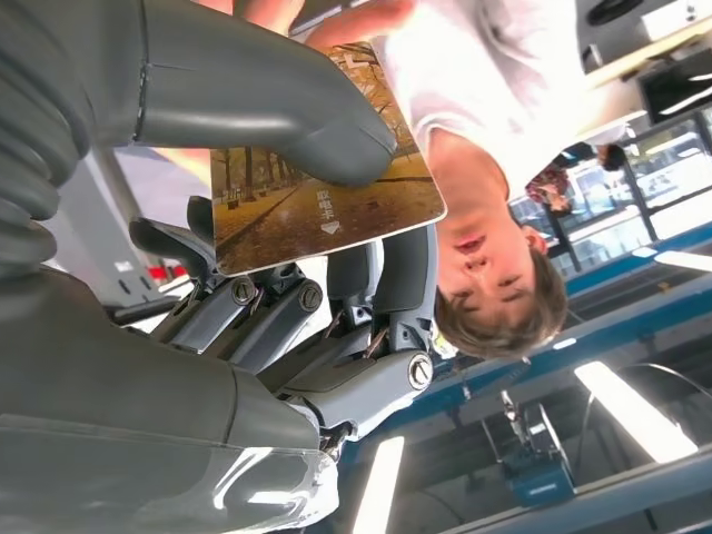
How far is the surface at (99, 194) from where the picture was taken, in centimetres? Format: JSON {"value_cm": 150.0}
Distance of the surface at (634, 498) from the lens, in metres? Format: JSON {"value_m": 2.057}
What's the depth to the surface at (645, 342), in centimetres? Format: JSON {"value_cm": 382.9}
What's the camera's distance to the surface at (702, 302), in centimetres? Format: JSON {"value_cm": 374.4}
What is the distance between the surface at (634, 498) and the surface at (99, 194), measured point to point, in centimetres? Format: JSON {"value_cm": 246.0}
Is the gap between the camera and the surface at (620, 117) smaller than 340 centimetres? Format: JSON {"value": true}
